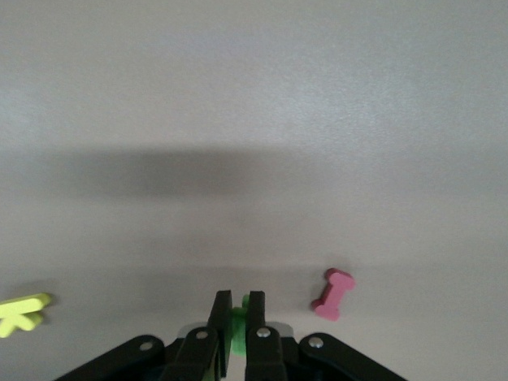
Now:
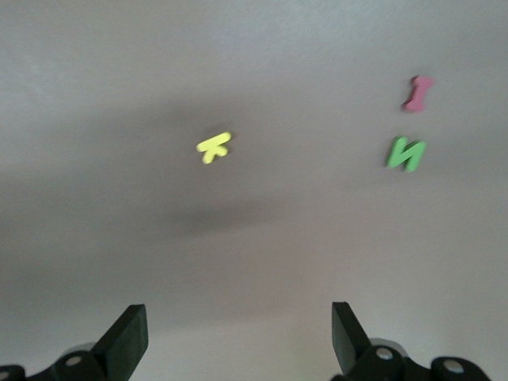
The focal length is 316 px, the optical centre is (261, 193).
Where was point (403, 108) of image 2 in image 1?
[313, 309]
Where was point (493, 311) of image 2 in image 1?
out of view
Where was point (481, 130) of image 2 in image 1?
[424, 356]
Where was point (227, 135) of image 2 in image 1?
[40, 301]
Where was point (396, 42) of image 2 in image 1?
[307, 219]
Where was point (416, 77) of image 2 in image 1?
[333, 271]
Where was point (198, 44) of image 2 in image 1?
[18, 167]
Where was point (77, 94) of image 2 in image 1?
out of view
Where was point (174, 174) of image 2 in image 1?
out of view
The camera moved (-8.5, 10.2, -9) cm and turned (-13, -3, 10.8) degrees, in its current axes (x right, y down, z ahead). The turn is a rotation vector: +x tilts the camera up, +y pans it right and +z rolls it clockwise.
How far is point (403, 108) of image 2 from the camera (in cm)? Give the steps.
In image 1: (313, 309)
Lens distortion: small
Without the rotation = (313, 309) rotated by (13, 3, -10.8) degrees = (341, 221)
Shift in y = 221 − 108 = 113 px
Pixels from centre = 221 − 193 = 28 px
Depth = (focal length × move down − pixels from centre × move ahead) ÷ shift = (316 × 10.2 − 28 × (-9)) ÷ 113 = (3223.2 − (-252)) ÷ 113 = 3475.2 ÷ 113 = 30.8 cm
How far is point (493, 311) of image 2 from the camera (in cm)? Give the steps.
In image 1: out of view, so can't triangulate
Estimated depth ≈ 40.7 cm
